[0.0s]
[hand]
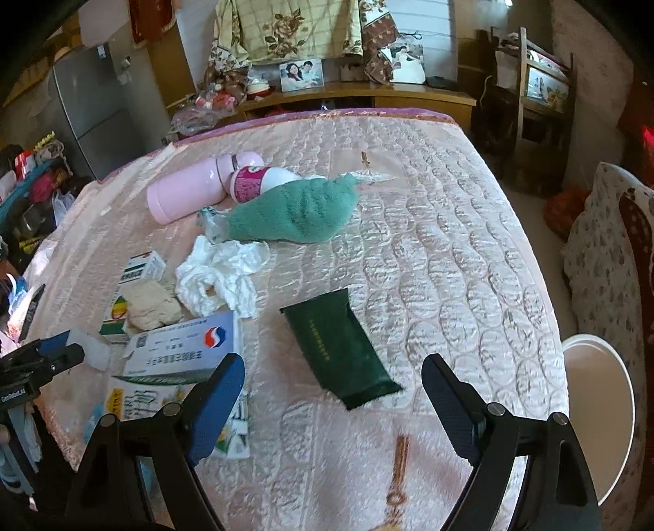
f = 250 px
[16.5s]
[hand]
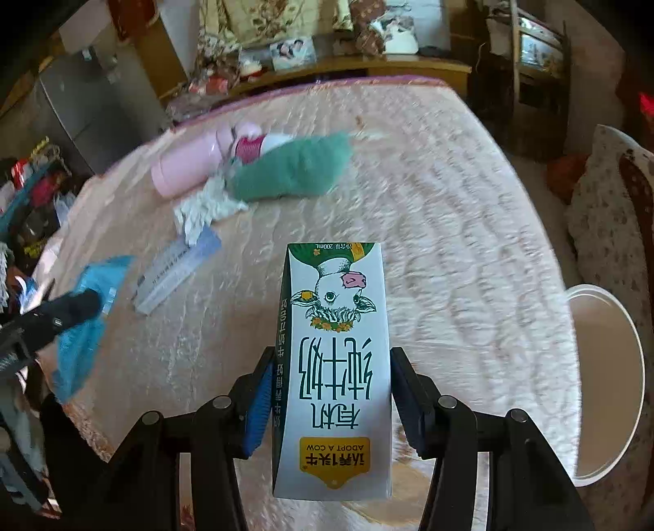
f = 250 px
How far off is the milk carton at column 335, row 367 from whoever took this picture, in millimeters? 93 millimetres.
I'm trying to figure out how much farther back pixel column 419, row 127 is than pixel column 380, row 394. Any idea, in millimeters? 207 millimetres.
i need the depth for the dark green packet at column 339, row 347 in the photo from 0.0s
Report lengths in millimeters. 150 millimetres.
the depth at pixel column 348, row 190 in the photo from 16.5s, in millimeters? 239 millimetres.
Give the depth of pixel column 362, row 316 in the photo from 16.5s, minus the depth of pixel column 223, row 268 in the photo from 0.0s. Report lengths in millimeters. -103 millimetres.
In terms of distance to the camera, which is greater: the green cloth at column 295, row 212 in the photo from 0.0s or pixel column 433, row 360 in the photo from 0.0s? The green cloth at column 295, row 212 in the photo from 0.0s.
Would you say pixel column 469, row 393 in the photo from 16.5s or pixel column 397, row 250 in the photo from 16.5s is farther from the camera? Pixel column 397, row 250 in the photo from 16.5s.
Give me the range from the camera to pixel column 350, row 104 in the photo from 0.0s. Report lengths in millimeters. 1146 millimetres.
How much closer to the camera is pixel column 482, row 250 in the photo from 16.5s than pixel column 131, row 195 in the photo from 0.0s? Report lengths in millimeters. 258 millimetres.
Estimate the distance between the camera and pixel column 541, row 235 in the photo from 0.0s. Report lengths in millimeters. 793 millimetres.
